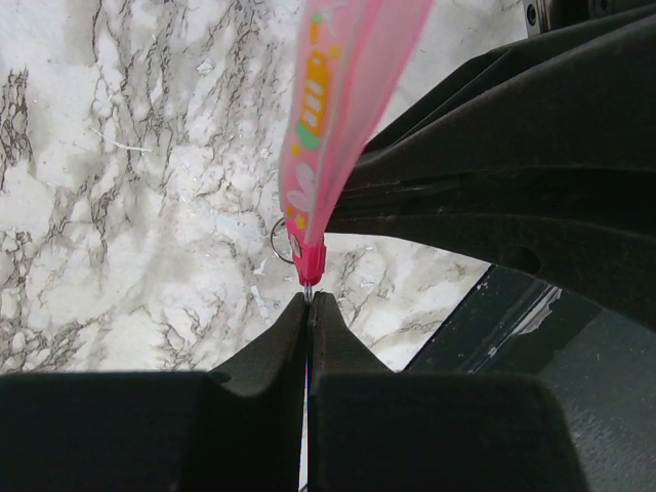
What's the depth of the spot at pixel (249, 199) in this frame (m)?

Approx. 0.311 m.

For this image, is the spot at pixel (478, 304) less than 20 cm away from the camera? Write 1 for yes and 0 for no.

0

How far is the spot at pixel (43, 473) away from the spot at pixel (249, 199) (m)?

Approx. 0.291 m.

